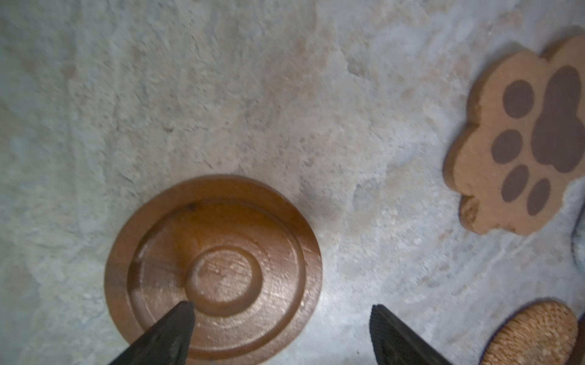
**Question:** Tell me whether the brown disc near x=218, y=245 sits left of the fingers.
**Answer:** Yes

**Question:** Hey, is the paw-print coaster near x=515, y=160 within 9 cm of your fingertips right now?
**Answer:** No

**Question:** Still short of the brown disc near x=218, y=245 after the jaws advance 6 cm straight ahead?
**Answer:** No

